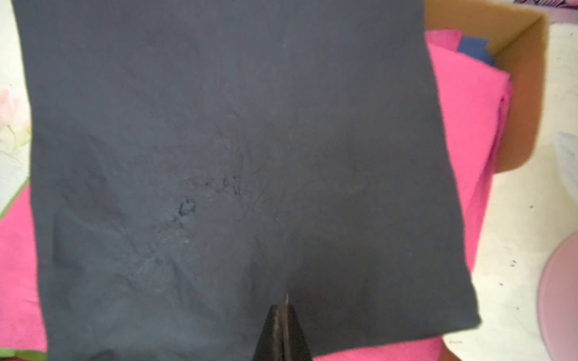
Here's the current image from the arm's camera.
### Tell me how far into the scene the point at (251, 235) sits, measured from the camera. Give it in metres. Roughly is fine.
0.10 metres

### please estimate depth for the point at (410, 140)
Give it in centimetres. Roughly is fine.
11 centimetres

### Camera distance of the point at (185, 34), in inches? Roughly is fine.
4 inches

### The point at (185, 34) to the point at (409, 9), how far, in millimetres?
112 millimetres

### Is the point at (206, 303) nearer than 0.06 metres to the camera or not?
Nope

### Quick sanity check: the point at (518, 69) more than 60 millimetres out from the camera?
Yep

